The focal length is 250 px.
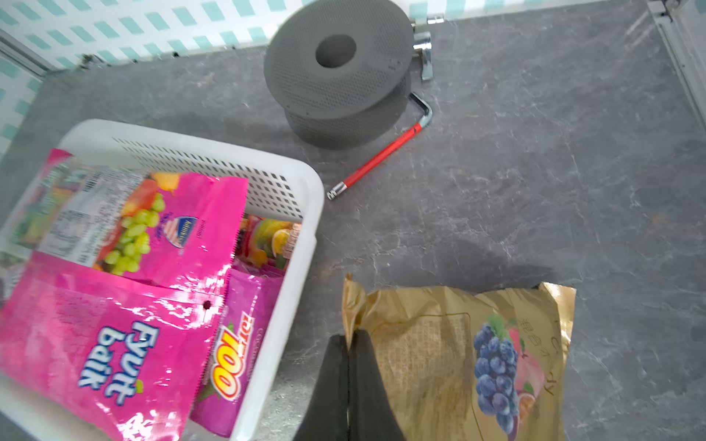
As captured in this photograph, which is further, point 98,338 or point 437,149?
point 437,149

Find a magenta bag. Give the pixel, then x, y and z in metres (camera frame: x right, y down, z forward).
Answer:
[198, 214], at (-0.140, 0.000, 0.232)

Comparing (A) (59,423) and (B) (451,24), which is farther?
(B) (451,24)

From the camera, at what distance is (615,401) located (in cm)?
22.4

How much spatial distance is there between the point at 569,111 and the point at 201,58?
0.604m

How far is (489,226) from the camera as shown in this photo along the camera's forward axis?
11.44 inches

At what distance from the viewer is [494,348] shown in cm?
18.2

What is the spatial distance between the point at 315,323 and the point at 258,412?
110 millimetres

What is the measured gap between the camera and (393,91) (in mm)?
303

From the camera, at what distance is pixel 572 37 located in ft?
1.153

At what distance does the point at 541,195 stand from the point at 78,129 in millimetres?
574

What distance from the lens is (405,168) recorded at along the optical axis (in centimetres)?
33.2

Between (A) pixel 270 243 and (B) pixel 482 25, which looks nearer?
(A) pixel 270 243

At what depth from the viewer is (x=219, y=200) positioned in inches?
9.25

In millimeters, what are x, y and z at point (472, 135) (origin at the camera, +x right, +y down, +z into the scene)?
(167, -98, 330)

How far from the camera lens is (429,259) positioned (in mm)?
290

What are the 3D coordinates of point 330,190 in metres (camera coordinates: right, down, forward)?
(-0.024, -0.031, 0.341)

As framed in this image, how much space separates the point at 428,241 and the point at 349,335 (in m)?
0.228
